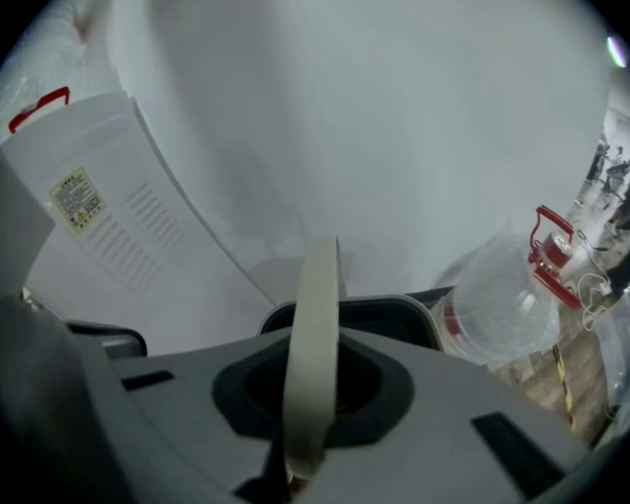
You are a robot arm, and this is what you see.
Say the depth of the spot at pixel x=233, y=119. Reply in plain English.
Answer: Around 17cm.
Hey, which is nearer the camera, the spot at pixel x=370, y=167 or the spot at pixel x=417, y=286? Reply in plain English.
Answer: That's the spot at pixel x=370, y=167.
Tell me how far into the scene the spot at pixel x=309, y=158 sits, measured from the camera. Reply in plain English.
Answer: Roughly 21cm.
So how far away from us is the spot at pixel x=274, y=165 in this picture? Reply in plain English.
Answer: Around 22cm.
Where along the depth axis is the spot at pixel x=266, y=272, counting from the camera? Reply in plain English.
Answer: The spot at pixel x=266, y=272 sits about 45cm away.
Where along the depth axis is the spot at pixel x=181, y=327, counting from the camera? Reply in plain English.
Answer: 24cm, roughly.
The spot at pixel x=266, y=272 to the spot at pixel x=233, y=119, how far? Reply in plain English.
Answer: Straight line: 37cm.
